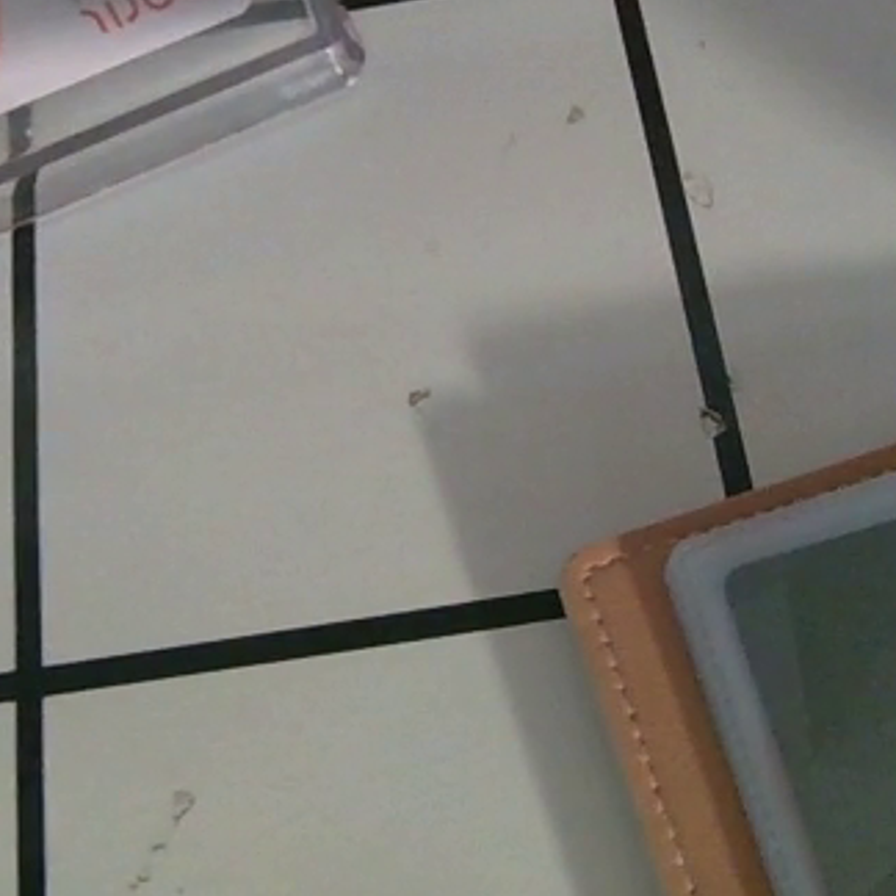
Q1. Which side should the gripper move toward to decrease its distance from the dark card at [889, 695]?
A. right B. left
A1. A.

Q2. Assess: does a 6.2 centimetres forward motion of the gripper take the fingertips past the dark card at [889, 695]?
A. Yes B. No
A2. A.

